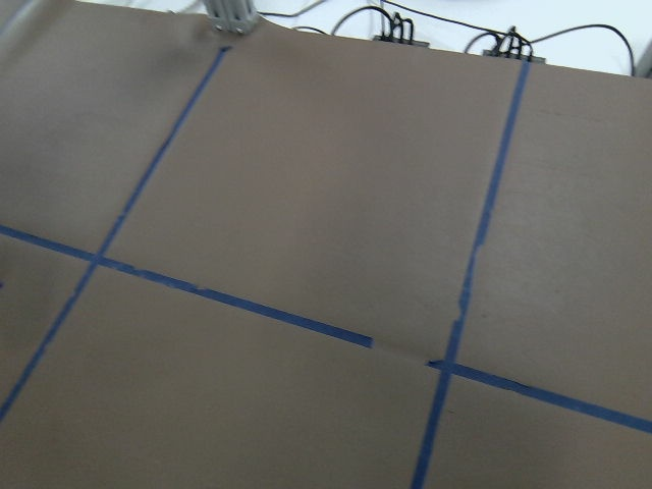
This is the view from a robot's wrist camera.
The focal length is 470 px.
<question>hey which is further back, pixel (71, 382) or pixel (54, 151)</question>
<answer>pixel (54, 151)</answer>
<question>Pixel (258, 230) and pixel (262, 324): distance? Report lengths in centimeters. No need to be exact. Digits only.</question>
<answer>11</answer>
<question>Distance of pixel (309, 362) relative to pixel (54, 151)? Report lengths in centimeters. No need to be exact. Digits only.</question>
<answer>44</answer>
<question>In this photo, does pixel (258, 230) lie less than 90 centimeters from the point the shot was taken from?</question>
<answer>Yes.</answer>
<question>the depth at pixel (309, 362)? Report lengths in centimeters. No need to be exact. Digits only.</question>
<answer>45</answer>
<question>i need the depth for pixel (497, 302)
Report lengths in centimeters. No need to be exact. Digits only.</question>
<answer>45</answer>
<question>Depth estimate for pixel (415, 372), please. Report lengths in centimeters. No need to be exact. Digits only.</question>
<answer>43</answer>
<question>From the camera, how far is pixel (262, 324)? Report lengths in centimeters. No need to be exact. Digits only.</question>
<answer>47</answer>
